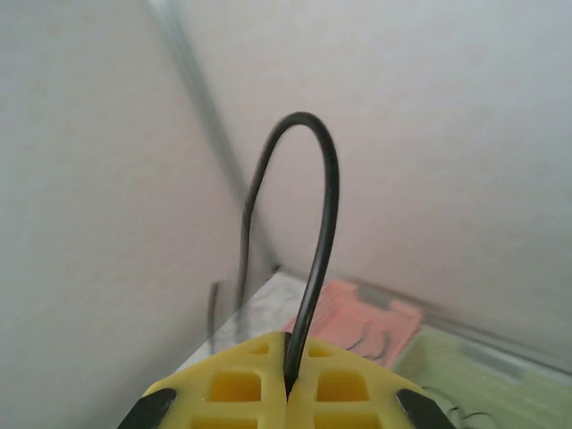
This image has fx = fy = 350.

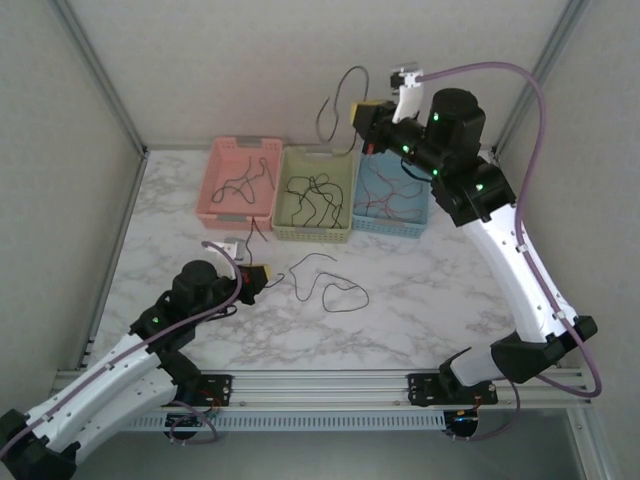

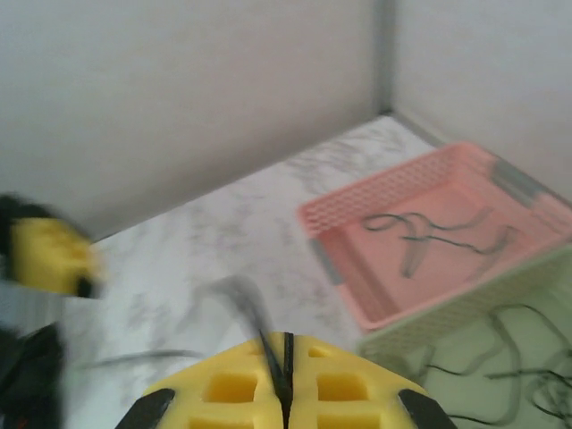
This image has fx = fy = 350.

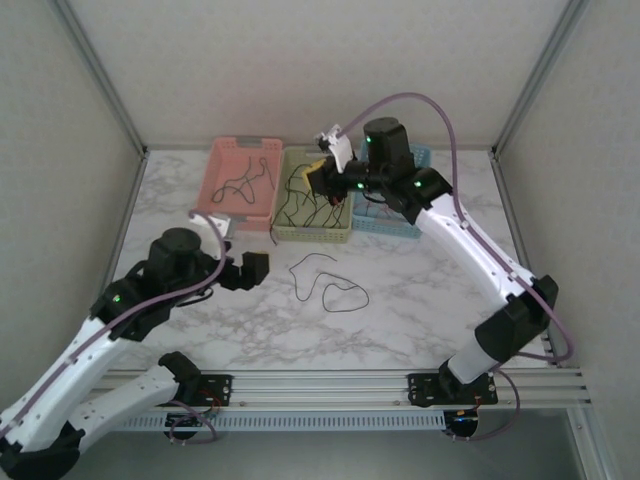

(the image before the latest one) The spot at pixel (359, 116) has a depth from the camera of thirty-two inches.
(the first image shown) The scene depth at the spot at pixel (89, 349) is twenty-seven inches.
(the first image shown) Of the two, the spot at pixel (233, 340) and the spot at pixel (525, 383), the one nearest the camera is the spot at pixel (525, 383).
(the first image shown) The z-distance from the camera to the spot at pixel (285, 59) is twenty-two inches.
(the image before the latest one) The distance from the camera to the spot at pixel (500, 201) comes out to twenty inches.
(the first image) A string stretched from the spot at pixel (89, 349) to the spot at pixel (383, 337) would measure twenty-three inches.
